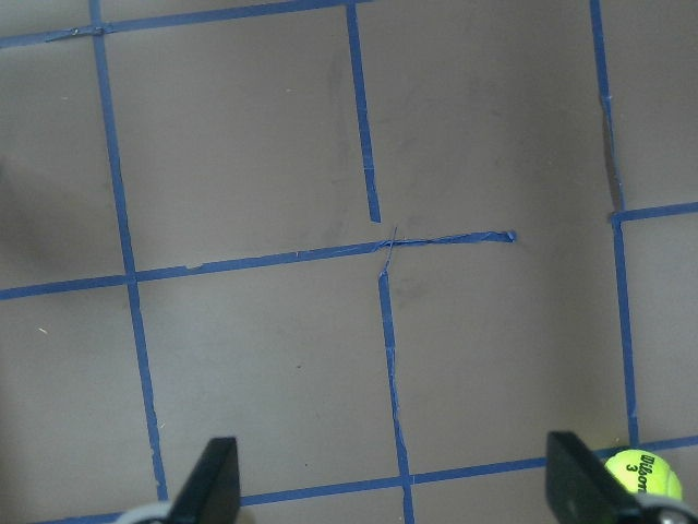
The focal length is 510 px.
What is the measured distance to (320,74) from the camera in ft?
1.594

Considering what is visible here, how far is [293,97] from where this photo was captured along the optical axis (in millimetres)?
487

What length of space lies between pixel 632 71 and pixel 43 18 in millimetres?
568

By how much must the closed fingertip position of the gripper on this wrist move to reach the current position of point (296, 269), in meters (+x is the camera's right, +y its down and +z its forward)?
(-0.065, -0.053, 0.337)

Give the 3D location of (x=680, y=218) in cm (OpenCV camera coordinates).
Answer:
(32.8, -4.5, 50.1)

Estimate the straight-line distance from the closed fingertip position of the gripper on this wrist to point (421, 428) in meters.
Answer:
0.369

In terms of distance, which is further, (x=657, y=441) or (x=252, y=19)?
(x=657, y=441)

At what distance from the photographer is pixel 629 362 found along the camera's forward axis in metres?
0.510

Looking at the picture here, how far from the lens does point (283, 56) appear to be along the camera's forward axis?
1.589 feet

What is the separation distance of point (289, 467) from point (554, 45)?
1.608 ft

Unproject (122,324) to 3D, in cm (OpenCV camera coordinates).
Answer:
(-22.3, 6.0, 49.7)

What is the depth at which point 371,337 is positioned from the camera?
19.78 inches

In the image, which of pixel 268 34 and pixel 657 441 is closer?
pixel 268 34

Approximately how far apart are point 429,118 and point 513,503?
39.6 centimetres

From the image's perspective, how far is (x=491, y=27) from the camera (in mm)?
486

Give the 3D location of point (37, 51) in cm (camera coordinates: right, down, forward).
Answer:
(-29.7, -20.2, 47.9)

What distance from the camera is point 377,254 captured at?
498 mm

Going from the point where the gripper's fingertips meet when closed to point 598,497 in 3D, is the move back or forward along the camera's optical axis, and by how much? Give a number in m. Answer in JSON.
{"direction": "back", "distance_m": 0.047}

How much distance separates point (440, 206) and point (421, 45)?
0.510ft

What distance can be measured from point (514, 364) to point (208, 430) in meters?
0.312

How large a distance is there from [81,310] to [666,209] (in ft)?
1.922

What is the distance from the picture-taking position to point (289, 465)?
509mm

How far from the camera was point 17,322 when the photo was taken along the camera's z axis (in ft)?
1.622

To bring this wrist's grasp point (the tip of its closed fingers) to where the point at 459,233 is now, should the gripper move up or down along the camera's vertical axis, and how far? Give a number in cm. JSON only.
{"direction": "up", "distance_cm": 8.8}
